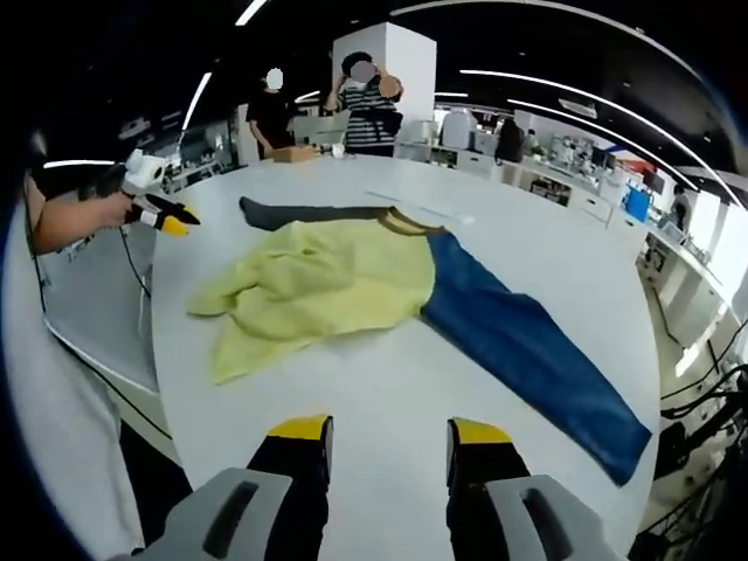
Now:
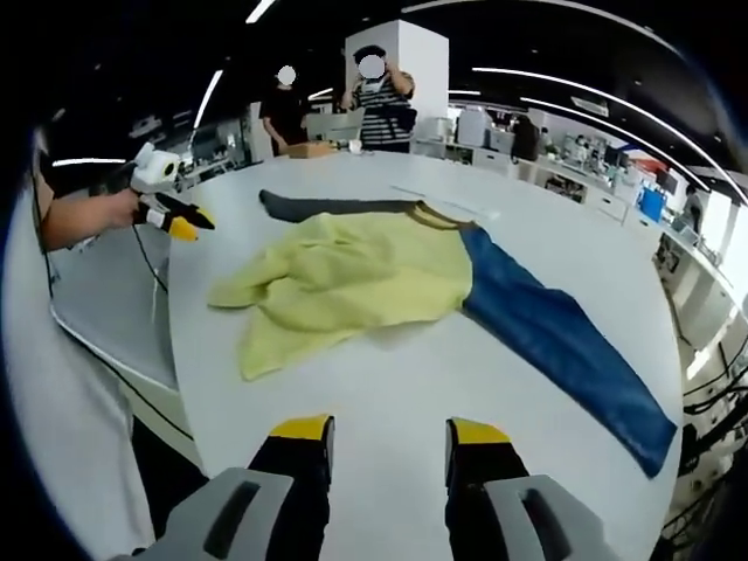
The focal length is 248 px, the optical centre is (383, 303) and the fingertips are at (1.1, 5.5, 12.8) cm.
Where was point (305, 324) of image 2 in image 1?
[269, 332]
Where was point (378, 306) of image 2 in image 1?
[334, 315]
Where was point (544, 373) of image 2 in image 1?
[500, 379]
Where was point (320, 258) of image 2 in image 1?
[285, 269]
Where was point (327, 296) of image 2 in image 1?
[291, 305]
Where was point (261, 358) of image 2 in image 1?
[228, 363]
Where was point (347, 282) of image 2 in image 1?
[309, 292]
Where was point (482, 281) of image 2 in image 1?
[443, 287]
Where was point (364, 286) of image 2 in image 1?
[323, 296]
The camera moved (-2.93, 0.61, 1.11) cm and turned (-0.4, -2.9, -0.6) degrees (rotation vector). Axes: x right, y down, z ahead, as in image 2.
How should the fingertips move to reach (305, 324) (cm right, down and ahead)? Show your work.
Match in image 1: (269, 332)
Lens distortion: too large to triangulate
Estimated depth ≈ 22.2 cm
Right of the camera ≈ -7.2 cm
Down from the camera ≈ 1.9 cm
From the fingertips = (right, down, depth) - fingertips = (-7.2, 1.9, 22.2) - (1.1, 5.5, 12.8) = (-8.3, -3.6, 9.4) cm
Between the fingers? no
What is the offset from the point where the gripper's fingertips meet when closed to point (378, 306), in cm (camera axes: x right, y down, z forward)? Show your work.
Match in image 1: (334, 315)
Lens distortion: small
Without the rotation = (334, 315) rotated by (0.4, 2.9, 0.6) degrees = (347, 313)
Shift in x = 347 - 378 = -31 px
Pixels from centre = 347 - 383 = -36 px
Depth = (focal length · move right - pixels from centre · move ahead) / shift = (248 · (-2.93) - (-36) · 1.11) / (-31) = (-726.64 - (-39.96)) / (-31) = -686.68 / (-31) = 22.2 cm
Right of the camera = (x - centre x) · depth / focal length = (378 - 383) · 22.2 / 248 = -0.4 cm
Down from the camera = (y - centre y) · depth / focal length = (306 - 303) · 22.2 / 248 = 0.3 cm
From the fingertips = (right, down, depth) - fingertips = (-0.4, 0.3, 22.2) - (1.1, 5.5, 12.8) = (-1.5, -5.2, 9.4) cm
Between the fingers? no
